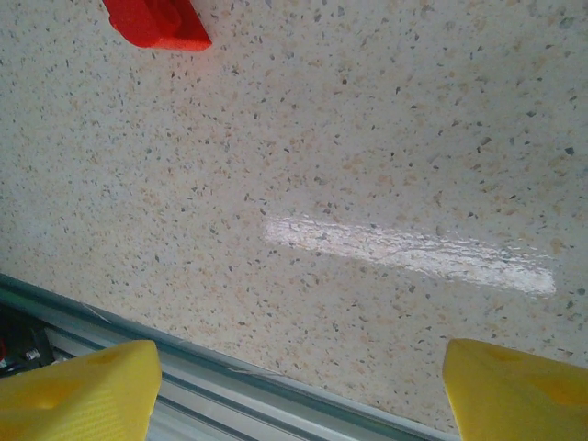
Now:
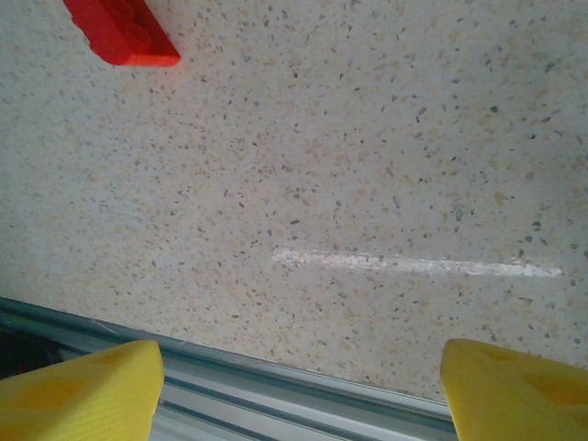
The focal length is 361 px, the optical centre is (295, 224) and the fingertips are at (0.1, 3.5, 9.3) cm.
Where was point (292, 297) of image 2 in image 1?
[307, 313]
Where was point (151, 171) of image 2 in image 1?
[163, 162]
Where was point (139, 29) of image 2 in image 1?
[168, 6]
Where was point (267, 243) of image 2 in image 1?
[287, 256]
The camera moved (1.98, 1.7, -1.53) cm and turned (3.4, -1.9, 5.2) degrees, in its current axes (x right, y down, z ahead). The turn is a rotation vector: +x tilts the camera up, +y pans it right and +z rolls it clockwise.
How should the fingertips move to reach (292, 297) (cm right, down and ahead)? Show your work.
Match in image 1: (307, 313)
Lens distortion: small
With the camera's turn undone = (307, 313) rotated by (-3.4, 1.9, -5.2) degrees = (328, 334)
Disparity in y = 334 − 297 = 37 px
Pixels from centre = 334 − 224 = 110 px
Depth = (focal length × move down − pixels from centre × move ahead) ÷ disparity = (361 × 1.7 − 110 × (-1.53)) ÷ 37 = (613.7 − (-168.3)) ÷ 37 = 782 ÷ 37 = 21.1 cm
Right of the camera = (x − centre x) × depth ÷ focal length = (292 − 295) × 21.1 ÷ 361 = -0.2 cm
Down from the camera = (y − centre y) × depth ÷ focal length = (297 − 224) × 21.1 ÷ 361 = 4.3 cm
From the fingertips = (right, down, depth) − fingertips = (-0.2, 4.3, 21.1) − (0.1, 3.5, 9.3) = (-0.3, 0.8, 11.8) cm
Between the fingers? no
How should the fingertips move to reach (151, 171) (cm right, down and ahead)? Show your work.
Match in image 1: (163, 162)
Lens distortion: small
With the camera's turn undone = (163, 162) rotated by (-3.4, 1.9, -5.2) degrees = (173, 196)
Disparity in y = 196 − 171 = 25 px
Pixels from centre = 196 − 224 = -28 px
Depth = (focal length × move down − pixels from centre × move ahead) ÷ disparity = (361 × 1.7 − (-28) × (-1.53)) ÷ 25 = (613.7 − 42.84) ÷ 25 = 570.86 ÷ 25 = 22.8 cm
Right of the camera = (x − centre x) × depth ÷ focal length = (151 − 295) × 22.8 ÷ 361 = -9.1 cm
Down from the camera = (y − centre y) × depth ÷ focal length = (171 − 224) × 22.8 ÷ 361 = -3.3 cm
From the fingertips = (right, down, depth) − fingertips = (-9.1, -3.3, 22.8) − (0.1, 3.5, 9.3) = (-9.2, -6.8, 13.5) cm
Between the fingers? no
